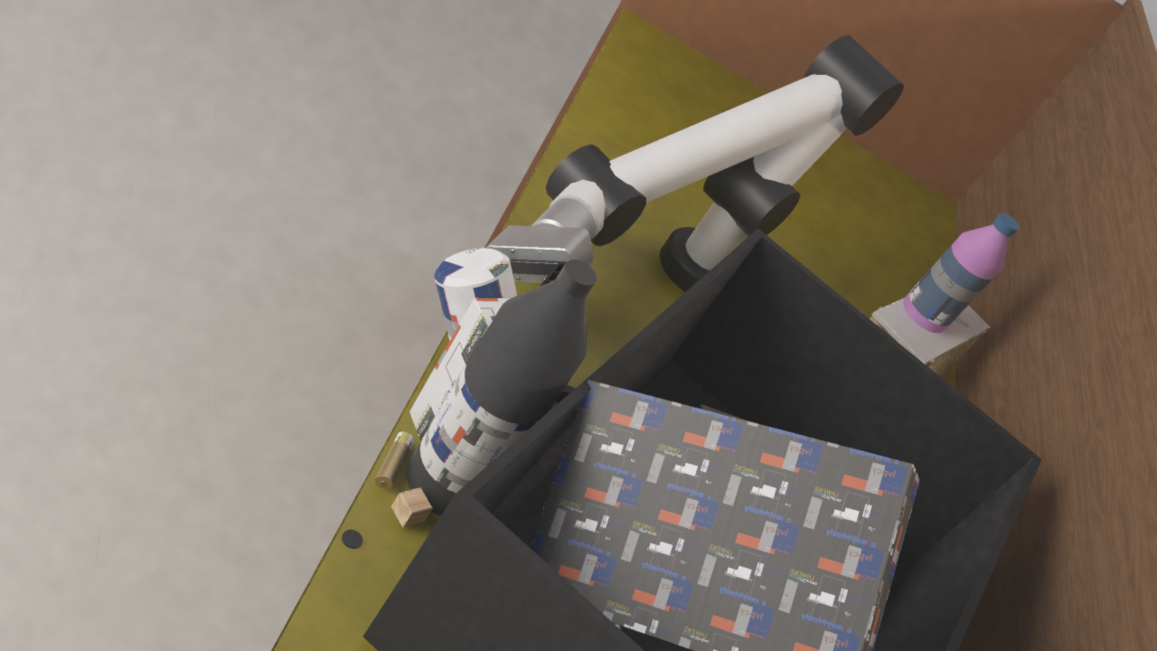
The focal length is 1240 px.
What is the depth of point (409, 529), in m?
1.193
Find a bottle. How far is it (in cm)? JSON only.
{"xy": [960, 275], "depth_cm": 160.6}
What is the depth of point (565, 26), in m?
3.466
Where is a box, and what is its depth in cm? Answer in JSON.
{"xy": [723, 527], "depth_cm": 102.6}
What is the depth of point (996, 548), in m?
1.212
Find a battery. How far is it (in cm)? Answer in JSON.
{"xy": [394, 460], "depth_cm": 121.7}
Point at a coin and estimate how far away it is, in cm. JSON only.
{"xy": [352, 539], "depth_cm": 115.3}
